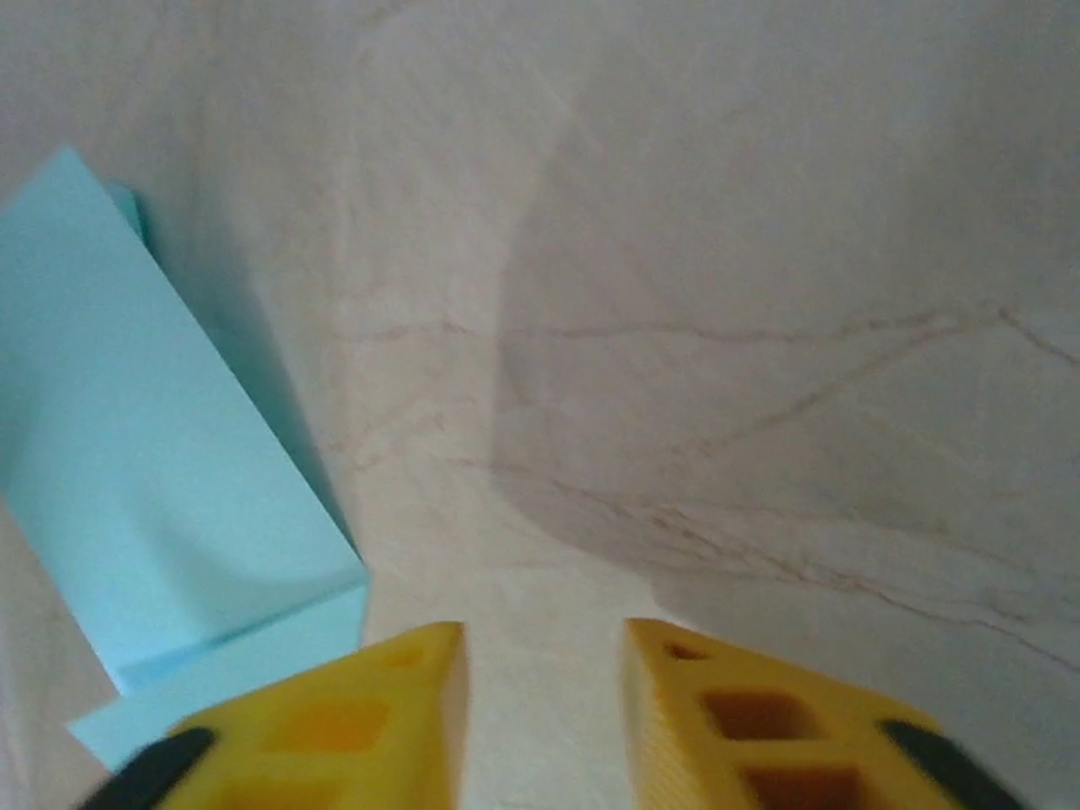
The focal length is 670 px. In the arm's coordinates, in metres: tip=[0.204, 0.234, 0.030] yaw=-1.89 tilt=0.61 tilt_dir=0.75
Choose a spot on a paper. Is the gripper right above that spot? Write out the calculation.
Paper: pixel (178, 530)
Going straight down, the gripper lands at: (601, 604)
Gap right in the picture ≈ -0.100 m
Gap up in the picture ≈ -0.001 m
Picture right, in the arm's axes = (cos(yaw), sin(yaw)) = (cos(-1.89), sin(-1.89)) = (-0.314, -0.949)
Picture up, in the arm's axes = (-sin(yaw), cos(yaw)) = (0.949, -0.314)
Move = gap right × picture right + gap up × picture up = -0.100 × (-0.314, -0.949) + (-0.001) × (0.949, -0.314) = (0.030, 0.095) m
Goal = tip + move = (0.204, 0.234) + (0.030, 0.095) = (0.234, 0.329) m
Length of the move = √(0.030² + 0.095²) = 0.100 m
Lined up (within 0.02 m)? 0.100 ≥ 0.02, so no
